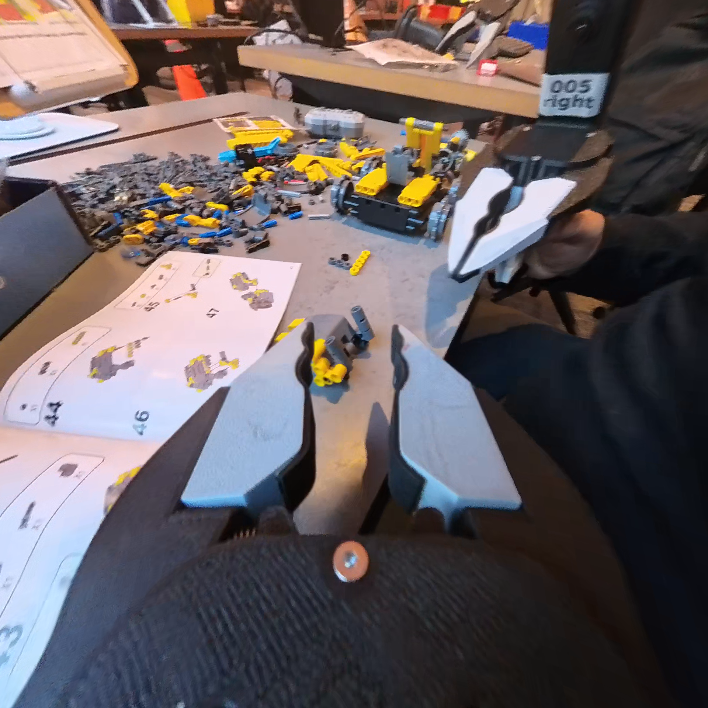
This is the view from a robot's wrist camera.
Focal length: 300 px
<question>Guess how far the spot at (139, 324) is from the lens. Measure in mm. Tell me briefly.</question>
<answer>Around 203 millimetres.</answer>
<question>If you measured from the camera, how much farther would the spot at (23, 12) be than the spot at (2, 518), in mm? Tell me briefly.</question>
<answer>Just about 255 millimetres.</answer>
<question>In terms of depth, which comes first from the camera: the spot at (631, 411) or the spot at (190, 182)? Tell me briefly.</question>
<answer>The spot at (631, 411) is closer.</answer>
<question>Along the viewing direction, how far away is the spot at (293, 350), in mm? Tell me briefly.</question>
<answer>Close to 110 millimetres.</answer>
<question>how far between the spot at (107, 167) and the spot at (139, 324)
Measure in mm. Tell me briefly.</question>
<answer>Just about 323 millimetres.</answer>
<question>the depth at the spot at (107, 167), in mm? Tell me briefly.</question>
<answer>Roughly 376 millimetres.</answer>
